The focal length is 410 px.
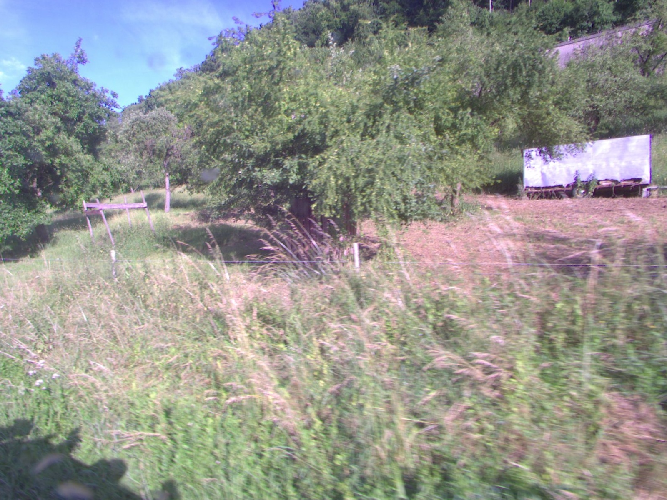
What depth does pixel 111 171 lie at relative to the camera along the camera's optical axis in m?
19.7

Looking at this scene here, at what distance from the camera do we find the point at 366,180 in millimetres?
7022

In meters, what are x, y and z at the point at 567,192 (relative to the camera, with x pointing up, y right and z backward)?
(2.58, 10.84, -19.77)

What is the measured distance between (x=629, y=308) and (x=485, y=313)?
44.5 inches

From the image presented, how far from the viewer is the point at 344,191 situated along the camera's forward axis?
24.9 feet

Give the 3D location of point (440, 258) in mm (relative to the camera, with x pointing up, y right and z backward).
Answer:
(-211, 2861, -11214)

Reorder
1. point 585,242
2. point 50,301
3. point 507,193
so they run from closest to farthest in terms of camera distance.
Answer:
1. point 50,301
2. point 585,242
3. point 507,193

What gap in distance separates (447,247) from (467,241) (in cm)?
94

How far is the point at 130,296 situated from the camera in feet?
19.8

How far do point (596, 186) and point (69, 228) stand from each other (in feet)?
83.3

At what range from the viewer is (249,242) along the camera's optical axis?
14.3 m

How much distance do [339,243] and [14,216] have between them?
45.0 ft

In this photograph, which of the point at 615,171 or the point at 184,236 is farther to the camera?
the point at 615,171

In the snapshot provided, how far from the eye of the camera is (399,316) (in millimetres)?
4208

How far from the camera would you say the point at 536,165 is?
2008 cm

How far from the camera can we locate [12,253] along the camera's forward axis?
17.7 m

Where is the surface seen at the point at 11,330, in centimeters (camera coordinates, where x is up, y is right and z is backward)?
(-109, -452, -546)

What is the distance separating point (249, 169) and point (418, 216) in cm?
392

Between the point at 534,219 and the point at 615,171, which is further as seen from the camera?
the point at 615,171

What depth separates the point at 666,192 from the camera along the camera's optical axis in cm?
1861

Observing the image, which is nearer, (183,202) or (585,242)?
(585,242)

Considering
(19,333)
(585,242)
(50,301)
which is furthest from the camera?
(585,242)

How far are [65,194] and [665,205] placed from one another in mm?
24632
